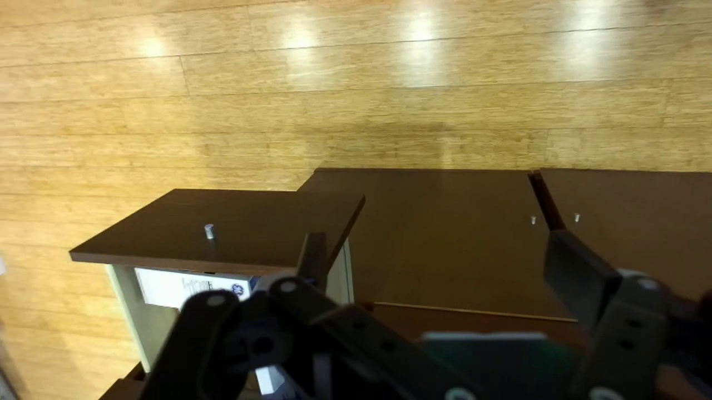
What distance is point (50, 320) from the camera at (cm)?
221.5cm
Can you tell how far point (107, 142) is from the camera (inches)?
64.6in
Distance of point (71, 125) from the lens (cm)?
164.7cm
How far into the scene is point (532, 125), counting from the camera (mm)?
1246mm
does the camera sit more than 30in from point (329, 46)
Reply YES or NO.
YES
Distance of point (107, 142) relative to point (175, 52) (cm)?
52.0cm
